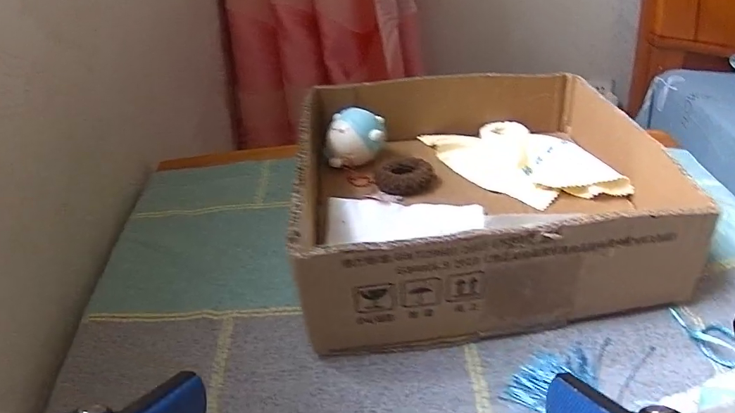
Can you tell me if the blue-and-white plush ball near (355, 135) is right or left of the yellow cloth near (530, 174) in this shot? left
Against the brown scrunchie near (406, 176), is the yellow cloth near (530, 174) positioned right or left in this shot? right
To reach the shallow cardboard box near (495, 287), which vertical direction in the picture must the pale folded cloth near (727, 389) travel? up
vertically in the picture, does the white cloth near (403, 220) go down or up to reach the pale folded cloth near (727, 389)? down
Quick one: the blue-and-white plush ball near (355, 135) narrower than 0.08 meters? Yes
